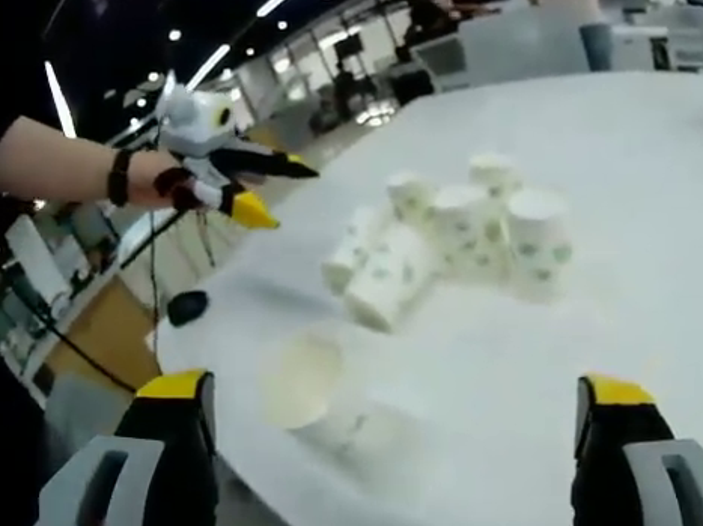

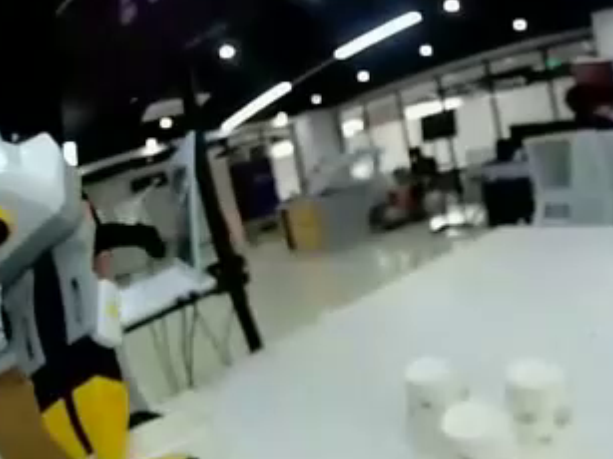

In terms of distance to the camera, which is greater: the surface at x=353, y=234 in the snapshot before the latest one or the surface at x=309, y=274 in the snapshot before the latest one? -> the surface at x=309, y=274 in the snapshot before the latest one
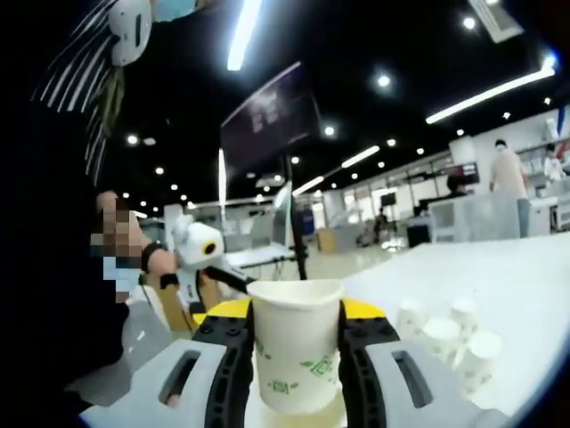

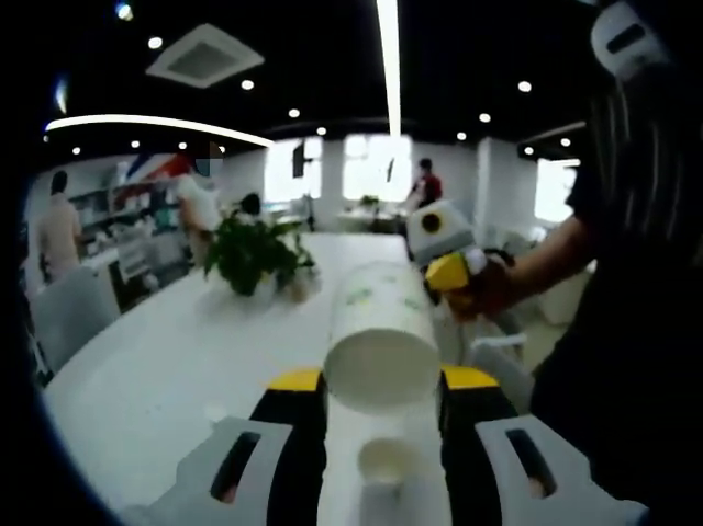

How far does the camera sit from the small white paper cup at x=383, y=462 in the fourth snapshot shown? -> roughly 213 mm
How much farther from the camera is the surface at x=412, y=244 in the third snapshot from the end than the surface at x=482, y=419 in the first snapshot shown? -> 4711 mm
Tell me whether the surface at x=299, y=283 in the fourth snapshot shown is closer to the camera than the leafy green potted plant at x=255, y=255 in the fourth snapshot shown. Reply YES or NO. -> NO
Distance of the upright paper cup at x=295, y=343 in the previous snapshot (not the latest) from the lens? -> roughly 76 mm
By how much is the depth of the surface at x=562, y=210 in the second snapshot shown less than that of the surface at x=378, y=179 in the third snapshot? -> 3286 mm
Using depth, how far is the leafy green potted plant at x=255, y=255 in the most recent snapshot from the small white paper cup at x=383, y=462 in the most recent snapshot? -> roughly 649 mm
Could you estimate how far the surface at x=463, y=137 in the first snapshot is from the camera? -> roughly 597 mm
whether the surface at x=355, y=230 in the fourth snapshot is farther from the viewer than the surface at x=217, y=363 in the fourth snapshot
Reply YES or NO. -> YES
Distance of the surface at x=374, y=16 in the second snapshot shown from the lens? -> roughly 4449 mm
